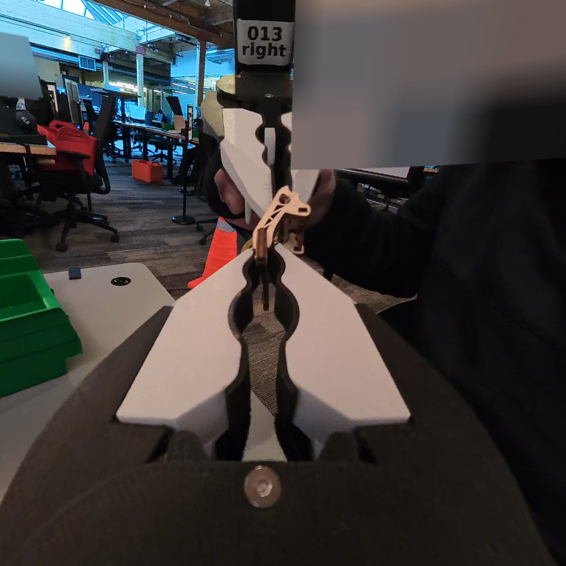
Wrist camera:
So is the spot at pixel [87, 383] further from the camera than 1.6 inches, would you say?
yes
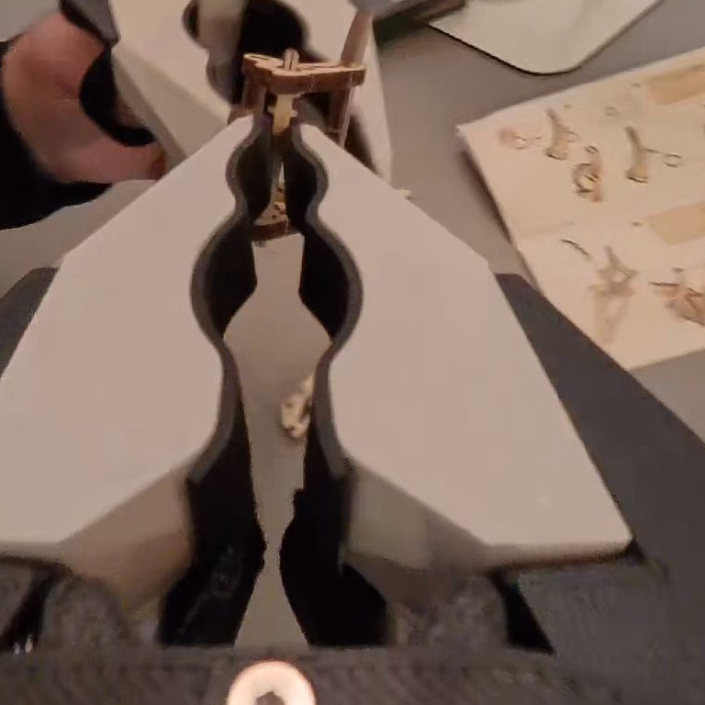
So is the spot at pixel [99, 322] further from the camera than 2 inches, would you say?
yes
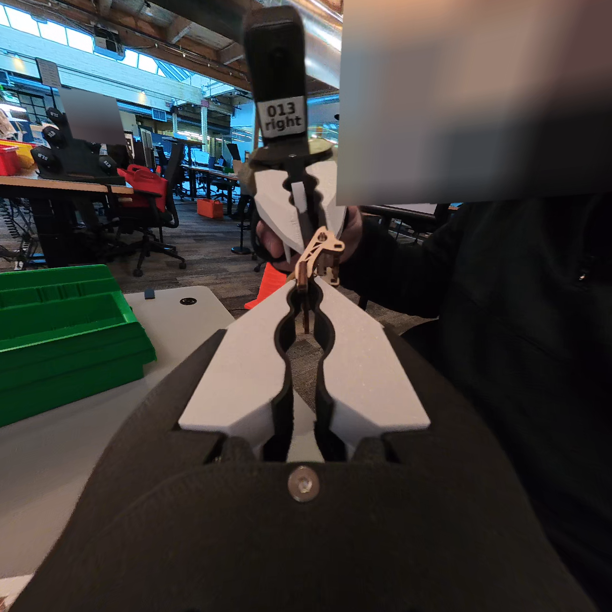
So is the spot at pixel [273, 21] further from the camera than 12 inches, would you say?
no
